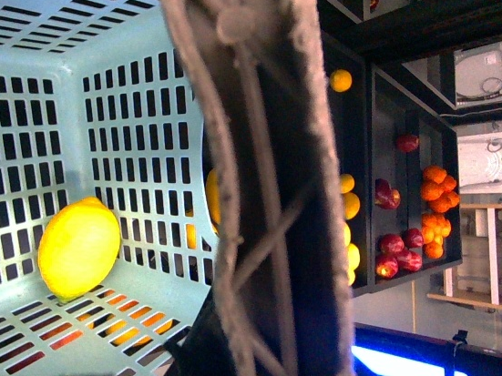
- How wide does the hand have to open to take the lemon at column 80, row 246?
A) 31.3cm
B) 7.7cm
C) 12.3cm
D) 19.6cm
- B)
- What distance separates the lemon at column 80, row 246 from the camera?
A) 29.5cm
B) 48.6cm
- A)
